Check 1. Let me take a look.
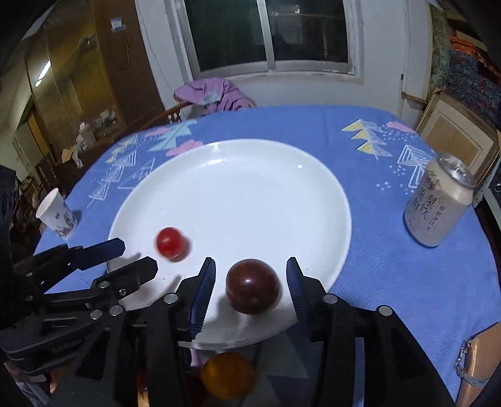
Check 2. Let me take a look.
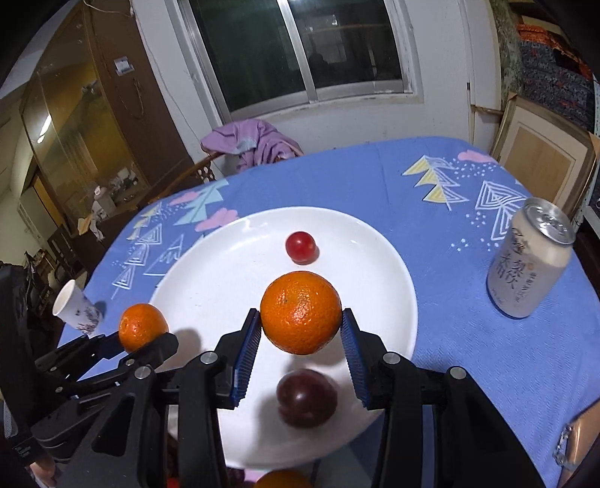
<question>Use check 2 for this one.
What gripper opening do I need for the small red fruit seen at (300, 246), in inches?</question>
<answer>The small red fruit seen at (300, 246) is approximately 1.2 inches in width.</answer>
